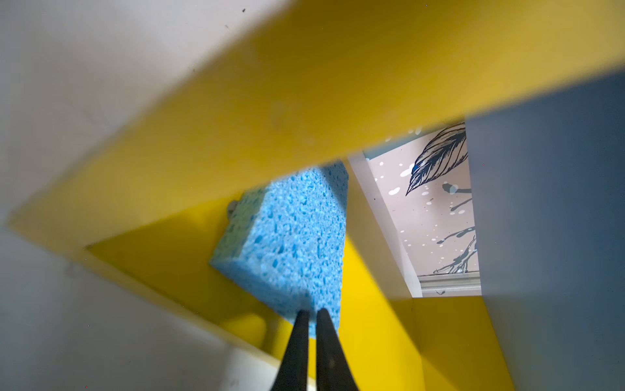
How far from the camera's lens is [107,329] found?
6.0 centimetres

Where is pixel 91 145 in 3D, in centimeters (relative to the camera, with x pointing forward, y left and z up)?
(6.3, 6.3, 1.2)

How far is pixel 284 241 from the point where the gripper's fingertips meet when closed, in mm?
33

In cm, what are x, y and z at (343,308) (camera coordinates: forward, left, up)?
(16.5, -2.5, -8.3)

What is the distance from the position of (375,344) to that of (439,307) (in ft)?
0.98

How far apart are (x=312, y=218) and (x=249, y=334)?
0.06 m

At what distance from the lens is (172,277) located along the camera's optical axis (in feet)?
0.22

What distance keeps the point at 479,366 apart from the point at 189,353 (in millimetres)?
460

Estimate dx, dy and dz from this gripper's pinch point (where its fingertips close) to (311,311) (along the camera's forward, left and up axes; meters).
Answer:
(0.003, 0.000, 0.000)

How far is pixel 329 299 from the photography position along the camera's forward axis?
10.9 centimetres

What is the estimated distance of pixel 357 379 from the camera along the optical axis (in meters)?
0.16

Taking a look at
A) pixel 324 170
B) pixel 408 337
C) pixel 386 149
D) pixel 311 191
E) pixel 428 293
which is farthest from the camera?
pixel 428 293

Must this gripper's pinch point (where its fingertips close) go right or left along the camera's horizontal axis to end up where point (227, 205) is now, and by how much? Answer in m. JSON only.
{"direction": "left", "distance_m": 0.034}

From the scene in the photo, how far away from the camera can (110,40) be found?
0.07 metres

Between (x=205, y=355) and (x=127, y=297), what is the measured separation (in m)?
0.04

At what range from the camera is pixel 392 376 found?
232 millimetres

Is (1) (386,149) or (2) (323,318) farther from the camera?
(1) (386,149)

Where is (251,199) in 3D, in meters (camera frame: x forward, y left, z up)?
(0.091, 0.025, -0.003)

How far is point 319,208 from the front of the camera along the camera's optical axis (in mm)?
125

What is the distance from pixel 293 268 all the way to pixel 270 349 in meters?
0.03

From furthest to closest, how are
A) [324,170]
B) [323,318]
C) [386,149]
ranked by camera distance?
1. [386,149]
2. [324,170]
3. [323,318]

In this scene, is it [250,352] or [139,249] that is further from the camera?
[250,352]

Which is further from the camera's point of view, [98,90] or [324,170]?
[324,170]

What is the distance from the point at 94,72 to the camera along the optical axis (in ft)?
0.22

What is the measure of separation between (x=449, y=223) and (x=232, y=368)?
0.65m

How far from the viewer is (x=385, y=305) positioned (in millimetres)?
266

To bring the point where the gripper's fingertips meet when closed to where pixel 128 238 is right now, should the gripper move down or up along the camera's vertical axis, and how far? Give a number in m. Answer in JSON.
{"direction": "up", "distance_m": 0.038}
